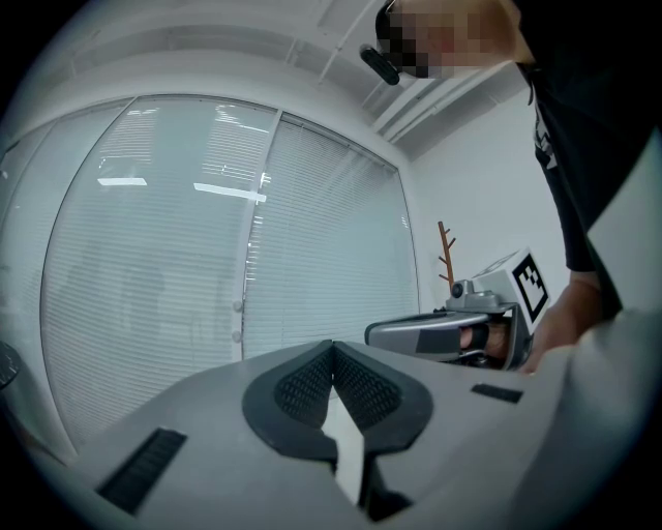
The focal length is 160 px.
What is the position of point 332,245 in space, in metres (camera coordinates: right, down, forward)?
(0.005, -0.091, 0.776)

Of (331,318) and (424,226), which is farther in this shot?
(424,226)

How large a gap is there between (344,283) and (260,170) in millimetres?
691

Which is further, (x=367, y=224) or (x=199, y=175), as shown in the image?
(x=367, y=224)

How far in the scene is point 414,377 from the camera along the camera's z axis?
58 mm

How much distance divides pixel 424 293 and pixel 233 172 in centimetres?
141.9

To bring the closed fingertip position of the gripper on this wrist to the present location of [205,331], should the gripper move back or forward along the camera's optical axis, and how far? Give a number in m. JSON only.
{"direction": "forward", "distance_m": 0.325}

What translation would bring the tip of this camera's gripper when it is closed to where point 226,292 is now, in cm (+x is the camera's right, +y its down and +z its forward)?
(-39.0, 5.0, 38.9)

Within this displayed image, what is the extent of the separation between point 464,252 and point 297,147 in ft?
4.586

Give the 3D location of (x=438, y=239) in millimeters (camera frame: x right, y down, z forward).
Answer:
(924, -211, 1195)

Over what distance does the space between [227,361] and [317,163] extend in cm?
108.0

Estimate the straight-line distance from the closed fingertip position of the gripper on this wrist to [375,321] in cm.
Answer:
79.0

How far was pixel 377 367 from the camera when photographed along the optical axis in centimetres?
7.1

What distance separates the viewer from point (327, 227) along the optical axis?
0.783 metres

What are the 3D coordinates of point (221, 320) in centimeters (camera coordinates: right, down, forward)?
(-39.1, 20.2, 47.2)

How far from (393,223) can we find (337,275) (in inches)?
24.82

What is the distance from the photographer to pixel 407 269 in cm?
103.7

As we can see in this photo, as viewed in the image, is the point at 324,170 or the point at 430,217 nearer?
the point at 324,170

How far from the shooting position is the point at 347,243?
2.697 feet

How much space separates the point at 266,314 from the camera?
568mm

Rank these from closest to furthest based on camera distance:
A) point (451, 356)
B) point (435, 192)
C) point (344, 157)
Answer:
1. point (451, 356)
2. point (344, 157)
3. point (435, 192)

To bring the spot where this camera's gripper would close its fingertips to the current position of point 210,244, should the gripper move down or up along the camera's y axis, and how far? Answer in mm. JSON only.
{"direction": "up", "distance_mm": 125}

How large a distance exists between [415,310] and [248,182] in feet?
4.122

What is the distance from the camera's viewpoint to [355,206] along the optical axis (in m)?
0.913

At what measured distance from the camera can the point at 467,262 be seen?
97.6 cm

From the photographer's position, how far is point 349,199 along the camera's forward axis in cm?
90.0

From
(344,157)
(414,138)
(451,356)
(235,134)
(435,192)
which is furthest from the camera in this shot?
(414,138)
